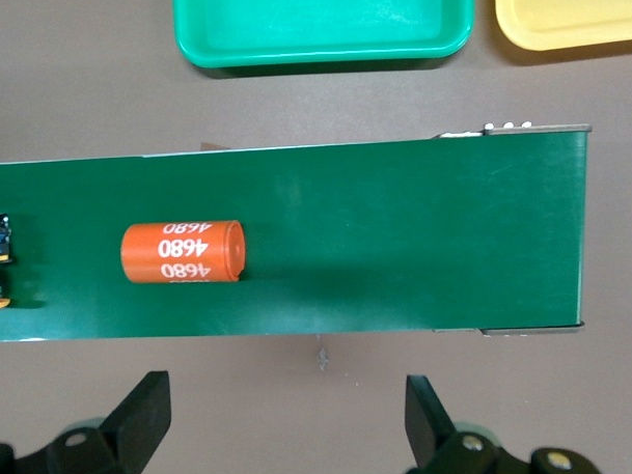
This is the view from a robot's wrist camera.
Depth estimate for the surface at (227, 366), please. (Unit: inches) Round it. About 16 in
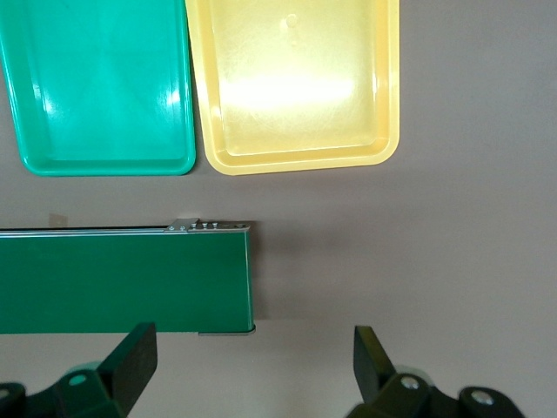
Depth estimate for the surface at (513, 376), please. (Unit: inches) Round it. About 22 in
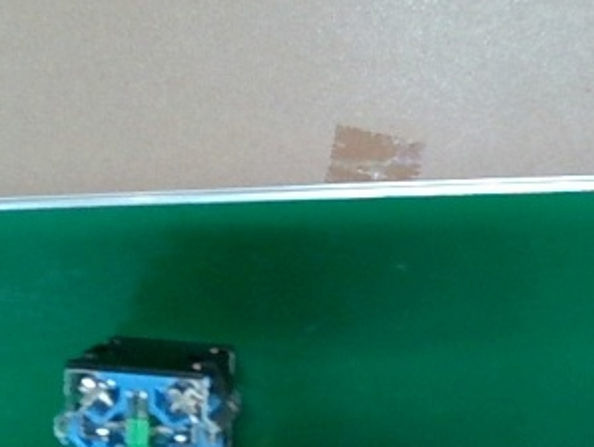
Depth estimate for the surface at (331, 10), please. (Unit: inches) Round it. About 10 in
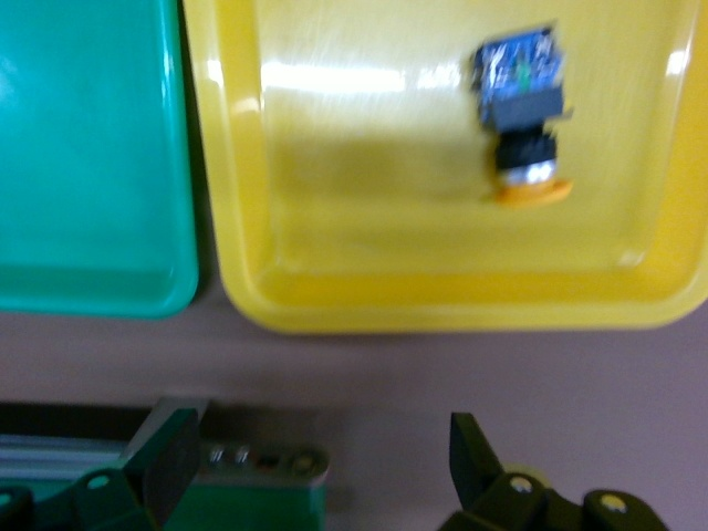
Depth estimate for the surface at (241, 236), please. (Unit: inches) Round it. About 9 in
